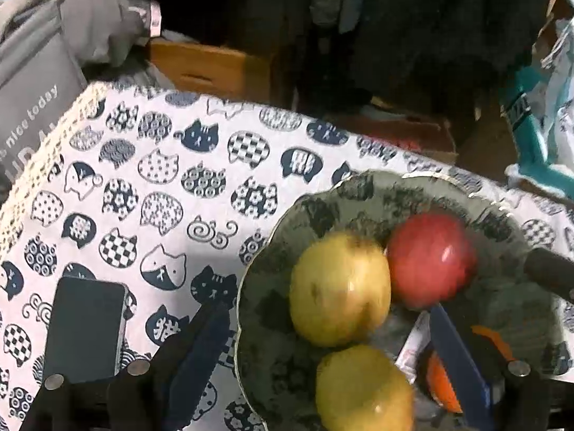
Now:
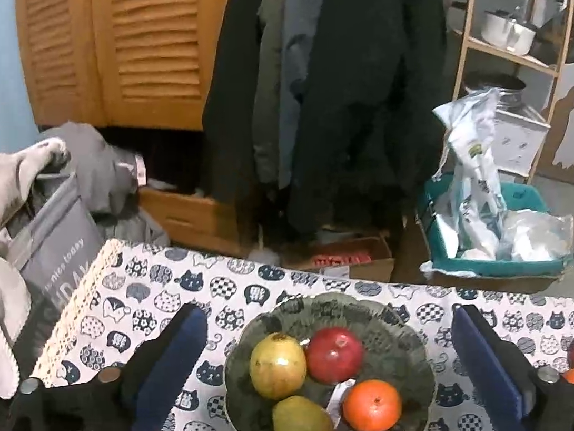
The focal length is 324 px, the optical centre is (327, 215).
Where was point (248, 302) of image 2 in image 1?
[287, 174]
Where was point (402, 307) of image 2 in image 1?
[507, 217]
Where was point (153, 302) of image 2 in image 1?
[136, 168]
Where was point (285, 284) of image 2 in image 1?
[348, 153]
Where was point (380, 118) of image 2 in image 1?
out of view
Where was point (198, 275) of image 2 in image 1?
[212, 129]
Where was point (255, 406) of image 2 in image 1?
[284, 350]
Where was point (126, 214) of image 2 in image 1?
[131, 68]
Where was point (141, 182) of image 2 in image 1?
[155, 33]
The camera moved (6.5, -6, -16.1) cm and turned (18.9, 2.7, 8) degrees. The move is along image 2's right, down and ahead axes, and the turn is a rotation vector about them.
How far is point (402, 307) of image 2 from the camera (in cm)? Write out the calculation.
Match in image 1: (507, 217)
Lens distortion: too large to triangulate
Depth by eye ≈ 45.4 cm
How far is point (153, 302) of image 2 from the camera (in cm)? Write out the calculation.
Match in image 1: (136, 168)
Lens distortion: too large to triangulate
Depth by eye ≈ 41.5 cm
